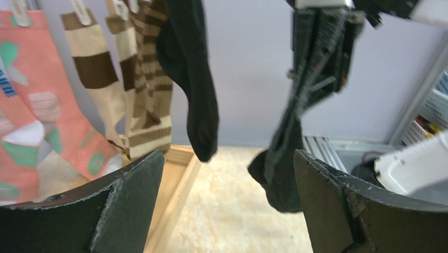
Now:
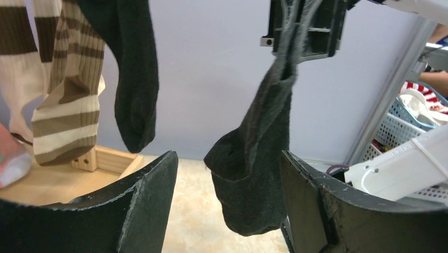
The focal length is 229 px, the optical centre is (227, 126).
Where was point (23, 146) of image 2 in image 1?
[116, 149]
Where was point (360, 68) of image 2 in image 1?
[400, 48]
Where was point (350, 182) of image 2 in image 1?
[379, 172]
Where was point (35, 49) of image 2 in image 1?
[116, 80]
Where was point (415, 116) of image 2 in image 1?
out of view
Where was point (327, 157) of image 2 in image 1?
[368, 135]
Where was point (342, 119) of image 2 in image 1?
[382, 100]
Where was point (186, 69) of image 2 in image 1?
[228, 69]
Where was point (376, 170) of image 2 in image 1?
[403, 162]
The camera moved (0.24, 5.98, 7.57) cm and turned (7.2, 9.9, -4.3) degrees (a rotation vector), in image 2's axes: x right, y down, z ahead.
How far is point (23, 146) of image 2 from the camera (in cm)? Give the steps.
Same point in image 1: (116, 149)
Lens distortion: small
With the camera's turn undone = (116, 149) rotated by (-7.2, -9.9, 4.3) degrees = (56, 172)
Shift in x = 56 − 23 = 33 px
Pixels from centre = 56 − 227 = -171 px
Depth = (focal length × move right − pixels from centre × move ahead) ÷ shift = (229 × 0.24 − (-171) × 7.57) ÷ 33 = (54.96 − (-1294.47)) ÷ 33 = 1349.43 ÷ 33 = 40.9 cm
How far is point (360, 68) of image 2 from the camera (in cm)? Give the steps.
Same point in image 1: (400, 48)
Lens distortion: small
With the camera's turn undone = (400, 48) rotated by (-7.2, -9.9, 4.3) degrees = (344, 95)
Shift in y = 95 − 68 = 27 px
Pixels from centre = 95 − 126 = -31 px
Depth = (focal length × move down − pixels from centre × move ahead) ÷ shift = (229 × 5.98 − (-31) × 7.57) ÷ 27 = (1369.42 − (-234.67)) ÷ 27 = 1604.09 ÷ 27 = 59.4 cm
